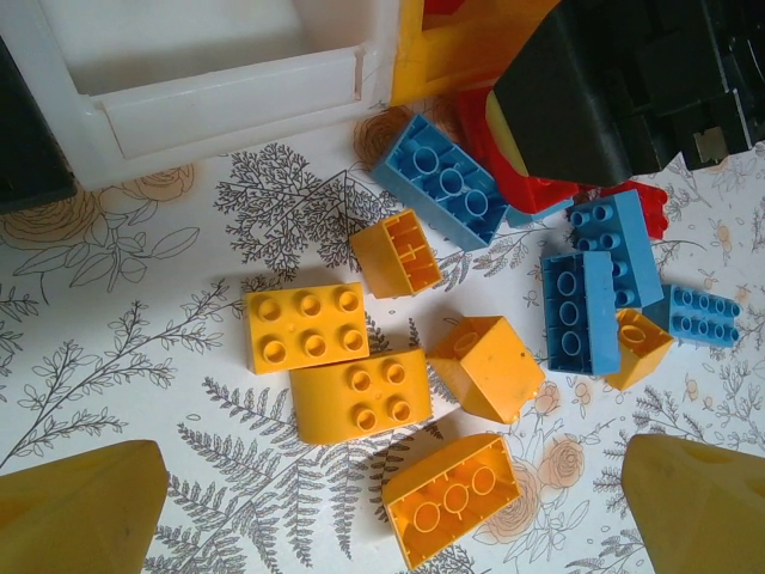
[request] If you stood in front of the camera facing into its lens, which hand would be on the side of the white rectangular plastic bin at (x=210, y=54): right or left?
(1) right (2) left
[reply] (1) right
[request] Which half of the photo should I crop off to remove the part of the white rectangular plastic bin at (x=210, y=54), left or right?
(1) left (2) right
[reply] (1) left
